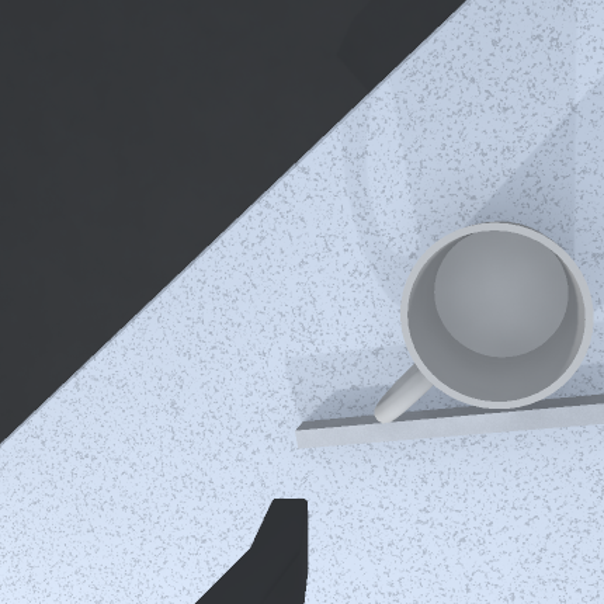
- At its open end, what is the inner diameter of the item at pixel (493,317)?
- About 7.4 cm
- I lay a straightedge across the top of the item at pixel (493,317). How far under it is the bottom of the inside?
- About 6.1 cm
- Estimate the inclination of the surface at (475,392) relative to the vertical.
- About 5 deg
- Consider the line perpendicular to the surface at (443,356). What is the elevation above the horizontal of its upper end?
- About 4 deg
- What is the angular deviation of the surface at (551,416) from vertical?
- About 89 deg
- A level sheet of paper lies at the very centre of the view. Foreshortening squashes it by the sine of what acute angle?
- About 70 deg
